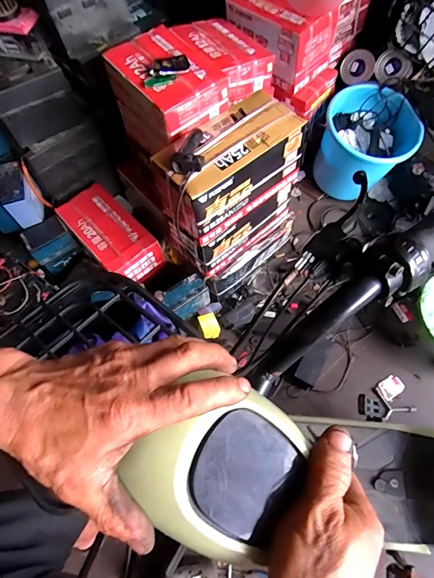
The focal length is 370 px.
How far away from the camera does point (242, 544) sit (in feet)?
0.728

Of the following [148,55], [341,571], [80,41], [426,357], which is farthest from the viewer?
[426,357]

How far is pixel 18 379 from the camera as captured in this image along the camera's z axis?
225 mm

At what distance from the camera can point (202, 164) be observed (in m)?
0.887

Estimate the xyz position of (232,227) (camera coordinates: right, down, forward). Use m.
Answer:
(0.045, -0.181, 1.083)

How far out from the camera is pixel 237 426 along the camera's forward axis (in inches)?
9.55

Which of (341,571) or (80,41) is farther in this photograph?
(80,41)

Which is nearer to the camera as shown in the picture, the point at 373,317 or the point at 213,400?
the point at 213,400

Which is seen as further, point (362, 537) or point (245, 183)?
point (245, 183)

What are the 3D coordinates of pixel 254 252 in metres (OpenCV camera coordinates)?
(0.128, -0.126, 1.257)

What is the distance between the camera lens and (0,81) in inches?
44.01

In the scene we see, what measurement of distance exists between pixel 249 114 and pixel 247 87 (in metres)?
0.198

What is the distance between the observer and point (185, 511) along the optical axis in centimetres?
21.7

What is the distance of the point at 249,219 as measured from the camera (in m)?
1.124

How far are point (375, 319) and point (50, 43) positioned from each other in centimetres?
136.0

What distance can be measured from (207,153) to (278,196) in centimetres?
33.1

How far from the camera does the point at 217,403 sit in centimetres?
22.6

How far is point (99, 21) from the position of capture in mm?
1083

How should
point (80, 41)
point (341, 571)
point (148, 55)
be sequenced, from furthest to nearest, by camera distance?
point (80, 41), point (148, 55), point (341, 571)

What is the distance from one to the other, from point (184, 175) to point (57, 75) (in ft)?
1.956

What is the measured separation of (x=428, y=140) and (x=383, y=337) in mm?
681

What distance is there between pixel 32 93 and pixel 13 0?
0.230 meters

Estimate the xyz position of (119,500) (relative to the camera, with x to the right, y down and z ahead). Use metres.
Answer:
(-0.057, 0.124, 0.215)
